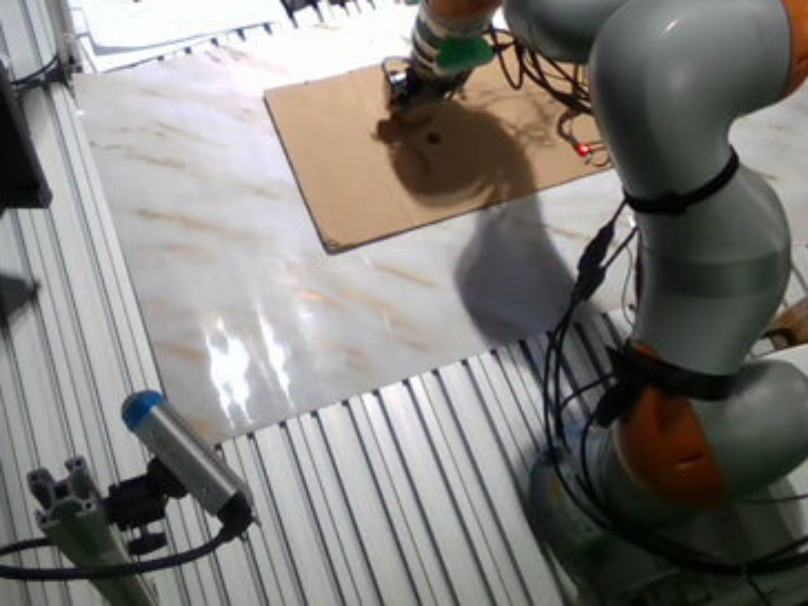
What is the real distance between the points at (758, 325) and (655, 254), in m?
0.112
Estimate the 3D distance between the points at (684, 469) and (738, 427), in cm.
6.4
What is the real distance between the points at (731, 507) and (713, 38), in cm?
45.2
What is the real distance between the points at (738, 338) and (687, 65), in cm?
26.6
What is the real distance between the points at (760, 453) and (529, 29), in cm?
47.4
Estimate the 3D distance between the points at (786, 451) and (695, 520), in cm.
10.9
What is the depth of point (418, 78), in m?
1.454
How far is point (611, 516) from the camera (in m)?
1.160
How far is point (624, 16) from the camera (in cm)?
88.0
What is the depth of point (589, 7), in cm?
99.2
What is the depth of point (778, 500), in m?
0.985
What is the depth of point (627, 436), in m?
0.977
